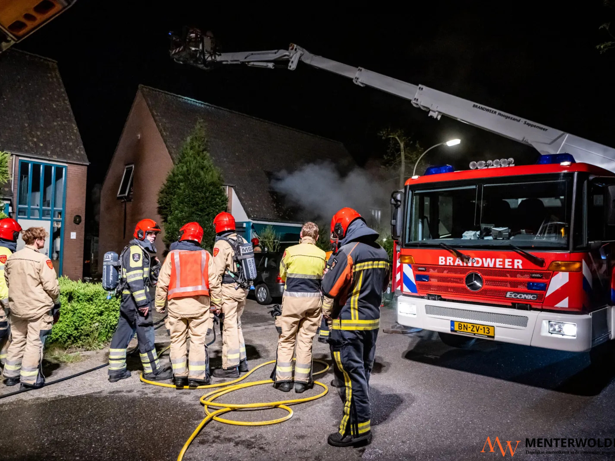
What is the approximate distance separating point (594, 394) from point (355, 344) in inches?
127

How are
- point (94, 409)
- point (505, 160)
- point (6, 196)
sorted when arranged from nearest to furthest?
point (94, 409) < point (505, 160) < point (6, 196)

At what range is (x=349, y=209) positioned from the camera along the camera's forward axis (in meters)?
4.26

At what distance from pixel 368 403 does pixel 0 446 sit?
9.99ft

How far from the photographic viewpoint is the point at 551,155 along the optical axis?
5.73 metres

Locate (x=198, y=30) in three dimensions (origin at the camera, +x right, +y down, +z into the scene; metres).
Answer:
(-3.74, -6.86, 15.44)

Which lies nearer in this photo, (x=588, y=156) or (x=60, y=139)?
(x=588, y=156)

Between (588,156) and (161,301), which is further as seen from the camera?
(588,156)

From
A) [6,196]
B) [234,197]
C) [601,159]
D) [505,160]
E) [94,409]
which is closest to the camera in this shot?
[94,409]

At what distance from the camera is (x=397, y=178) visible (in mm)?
27144

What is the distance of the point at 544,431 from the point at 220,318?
3877 mm

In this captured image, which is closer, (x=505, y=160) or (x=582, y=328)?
(x=582, y=328)

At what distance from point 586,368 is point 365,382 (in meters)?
4.16

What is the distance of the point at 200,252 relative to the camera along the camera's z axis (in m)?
5.32

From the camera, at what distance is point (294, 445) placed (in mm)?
3757

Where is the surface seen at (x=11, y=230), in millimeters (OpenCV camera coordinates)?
(-3754, 2, 5742)

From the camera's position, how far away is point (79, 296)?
6.81 m

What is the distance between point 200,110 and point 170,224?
9975 mm

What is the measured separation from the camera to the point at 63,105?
1808 cm

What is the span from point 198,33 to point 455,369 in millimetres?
13972

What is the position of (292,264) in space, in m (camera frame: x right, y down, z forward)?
(-0.17, 0.40, 5.20)

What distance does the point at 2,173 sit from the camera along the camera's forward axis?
6.77 metres

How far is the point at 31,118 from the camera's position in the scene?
16.8m
